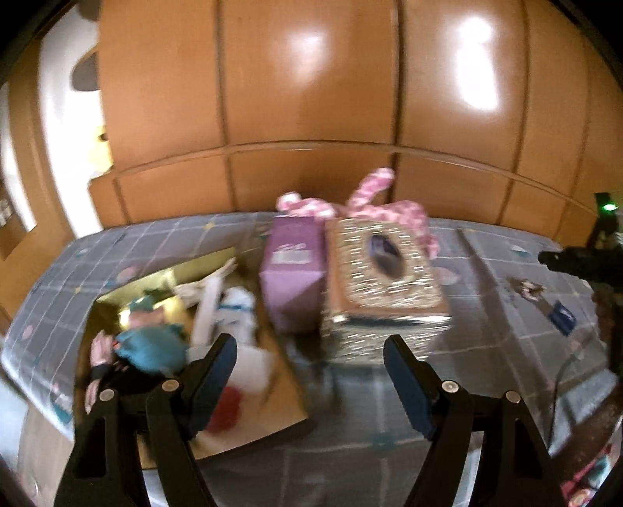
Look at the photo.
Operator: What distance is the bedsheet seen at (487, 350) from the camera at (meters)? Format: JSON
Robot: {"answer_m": 0.253}
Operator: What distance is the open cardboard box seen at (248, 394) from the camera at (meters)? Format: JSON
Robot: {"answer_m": 0.214}
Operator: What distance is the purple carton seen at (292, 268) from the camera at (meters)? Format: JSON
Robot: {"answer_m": 0.232}
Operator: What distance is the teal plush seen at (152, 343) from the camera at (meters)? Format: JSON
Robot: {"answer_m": 0.206}
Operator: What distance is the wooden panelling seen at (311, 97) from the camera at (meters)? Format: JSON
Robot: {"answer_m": 0.393}
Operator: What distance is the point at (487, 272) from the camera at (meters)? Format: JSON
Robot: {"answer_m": 0.381}
